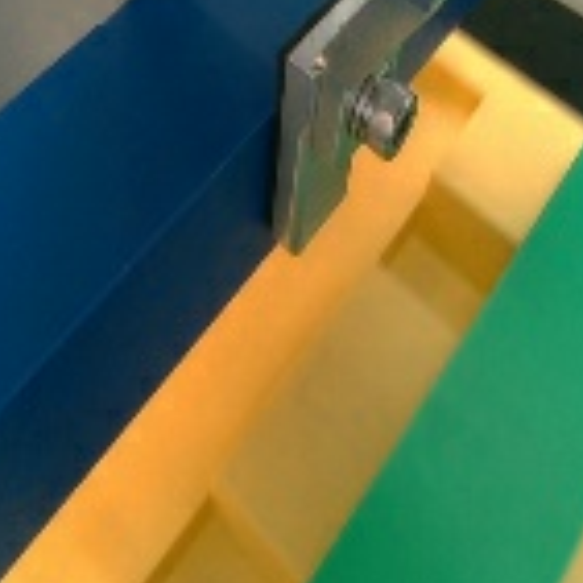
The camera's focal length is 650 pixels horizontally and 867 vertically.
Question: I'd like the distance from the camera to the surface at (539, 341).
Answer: 0.160 metres.

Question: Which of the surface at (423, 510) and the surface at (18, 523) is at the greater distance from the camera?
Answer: The surface at (423, 510).

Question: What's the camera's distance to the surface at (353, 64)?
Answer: 0.114 metres.

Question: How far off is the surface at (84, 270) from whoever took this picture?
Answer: 0.098 metres.

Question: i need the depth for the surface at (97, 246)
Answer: 0.101 metres.

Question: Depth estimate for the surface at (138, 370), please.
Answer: 0.116 metres.

